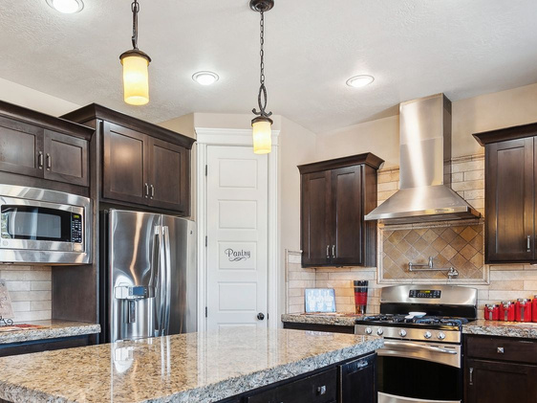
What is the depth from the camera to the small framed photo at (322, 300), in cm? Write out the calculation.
Edge pixels: (304, 300), (335, 300)
Physical size parallel to the image plane ≈ 30.3 cm
Size in pixels = 335 - 304 = 31 px
Focal length ≈ 470 px
Depth = focal length × physical size / size in pixels = 470 × 30.3 / 31 = 459.4 cm
